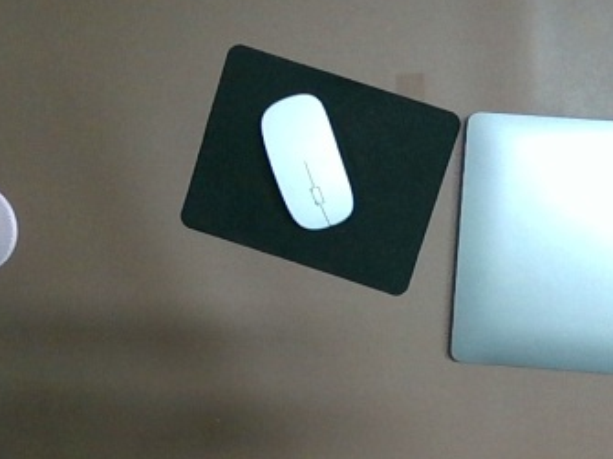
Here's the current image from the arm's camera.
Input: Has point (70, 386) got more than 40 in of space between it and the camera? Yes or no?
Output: No.
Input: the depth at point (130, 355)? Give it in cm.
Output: 66.1 cm, roughly.
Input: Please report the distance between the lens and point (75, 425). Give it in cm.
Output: Point (75, 425) sits about 67.4 cm away.
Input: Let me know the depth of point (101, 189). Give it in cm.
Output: Approximately 66.2 cm.
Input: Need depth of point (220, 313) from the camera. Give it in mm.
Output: Maybe 642 mm.
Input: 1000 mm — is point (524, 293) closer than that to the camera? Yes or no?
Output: Yes.
